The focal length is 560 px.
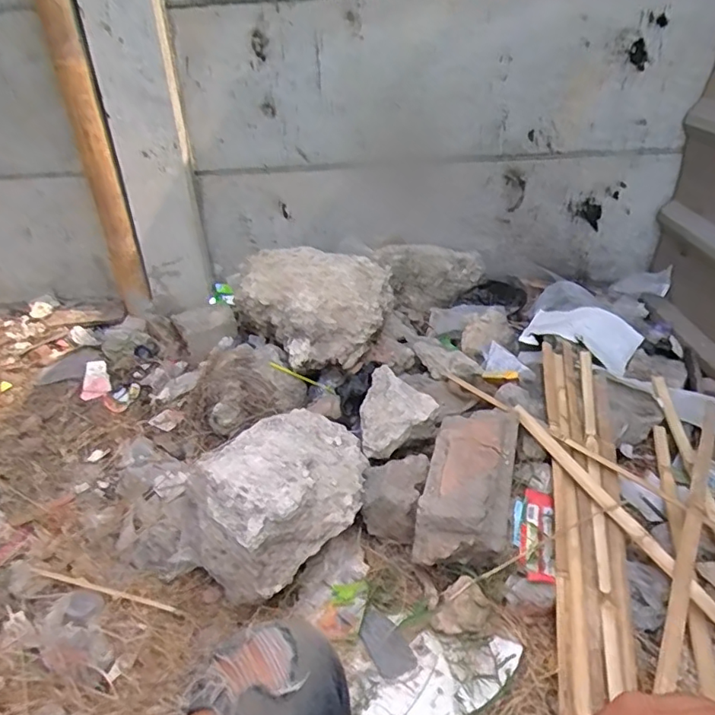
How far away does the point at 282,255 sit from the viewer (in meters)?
1.46

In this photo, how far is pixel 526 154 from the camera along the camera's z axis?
4.894 ft

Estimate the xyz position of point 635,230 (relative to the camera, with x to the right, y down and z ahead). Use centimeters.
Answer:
(78.5, -35.8, 159.2)

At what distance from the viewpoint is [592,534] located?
0.98 meters

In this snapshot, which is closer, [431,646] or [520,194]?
[431,646]

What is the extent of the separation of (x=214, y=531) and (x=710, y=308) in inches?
51.76

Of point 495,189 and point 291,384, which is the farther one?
point 495,189

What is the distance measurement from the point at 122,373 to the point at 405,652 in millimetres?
999

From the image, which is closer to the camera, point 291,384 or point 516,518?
point 516,518

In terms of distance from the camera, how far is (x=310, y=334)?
1.25 metres

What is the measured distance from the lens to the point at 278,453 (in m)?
0.98

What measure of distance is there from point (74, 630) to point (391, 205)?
4.095 feet

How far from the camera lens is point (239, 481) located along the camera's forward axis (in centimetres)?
90.3

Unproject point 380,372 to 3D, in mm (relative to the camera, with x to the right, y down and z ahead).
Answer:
(50, 32, 1209)

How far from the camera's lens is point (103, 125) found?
149.5 centimetres

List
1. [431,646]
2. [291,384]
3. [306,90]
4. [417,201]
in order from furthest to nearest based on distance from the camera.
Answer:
[417,201] > [306,90] > [291,384] > [431,646]

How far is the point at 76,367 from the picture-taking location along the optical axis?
55.81 inches

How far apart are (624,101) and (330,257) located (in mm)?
847

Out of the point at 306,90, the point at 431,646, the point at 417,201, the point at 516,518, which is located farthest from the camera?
the point at 417,201

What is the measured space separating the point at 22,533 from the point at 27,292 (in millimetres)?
943

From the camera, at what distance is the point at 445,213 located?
1610 mm

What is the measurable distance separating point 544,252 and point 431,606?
1101 millimetres

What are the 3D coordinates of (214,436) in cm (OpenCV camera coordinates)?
(-31.0, 17.0, 122.0)
